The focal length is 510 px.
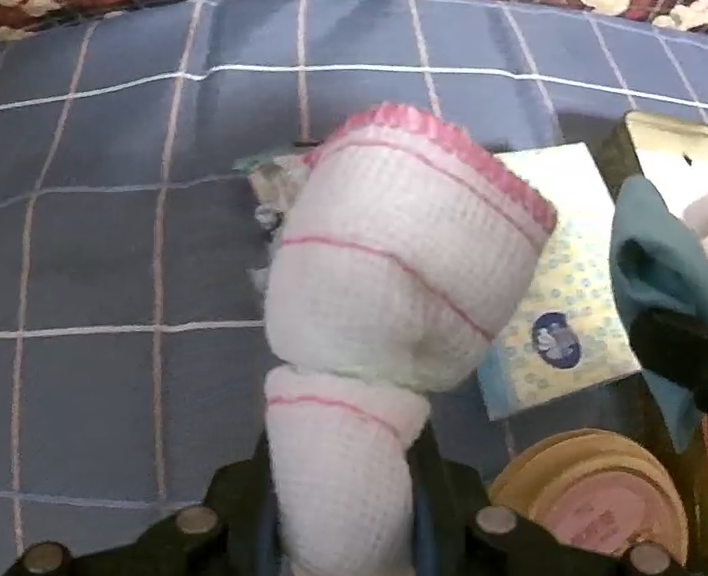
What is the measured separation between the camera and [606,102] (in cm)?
35.6

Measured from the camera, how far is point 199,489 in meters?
0.230

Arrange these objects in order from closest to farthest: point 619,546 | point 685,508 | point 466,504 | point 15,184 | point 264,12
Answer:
point 466,504
point 619,546
point 685,508
point 15,184
point 264,12

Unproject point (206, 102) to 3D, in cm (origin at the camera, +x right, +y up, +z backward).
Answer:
(-9.9, 12.6, -31.8)

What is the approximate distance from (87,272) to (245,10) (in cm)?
24.0

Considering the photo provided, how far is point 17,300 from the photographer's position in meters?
0.256

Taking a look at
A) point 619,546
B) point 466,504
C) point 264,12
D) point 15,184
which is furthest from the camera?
point 264,12

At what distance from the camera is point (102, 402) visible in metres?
0.241

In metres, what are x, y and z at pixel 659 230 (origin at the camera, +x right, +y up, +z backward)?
(0.070, 0.013, -0.101)

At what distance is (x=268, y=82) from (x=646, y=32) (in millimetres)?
382

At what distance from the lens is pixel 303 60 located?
33.9cm

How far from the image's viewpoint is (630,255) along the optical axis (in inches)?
4.06

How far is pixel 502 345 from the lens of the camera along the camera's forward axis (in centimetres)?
21.9

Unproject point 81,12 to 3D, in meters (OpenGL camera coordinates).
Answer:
(-0.227, 0.231, -0.336)

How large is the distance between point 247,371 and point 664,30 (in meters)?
0.520

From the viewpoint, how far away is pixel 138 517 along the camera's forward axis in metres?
0.221

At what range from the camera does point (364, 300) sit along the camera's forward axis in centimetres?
9.2

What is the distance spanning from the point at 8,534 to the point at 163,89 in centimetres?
30.1

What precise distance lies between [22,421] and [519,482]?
0.846ft

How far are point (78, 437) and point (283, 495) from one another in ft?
0.667

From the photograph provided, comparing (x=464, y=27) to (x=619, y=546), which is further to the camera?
(x=464, y=27)

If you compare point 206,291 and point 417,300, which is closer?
point 417,300

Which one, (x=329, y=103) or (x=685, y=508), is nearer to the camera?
(x=685, y=508)
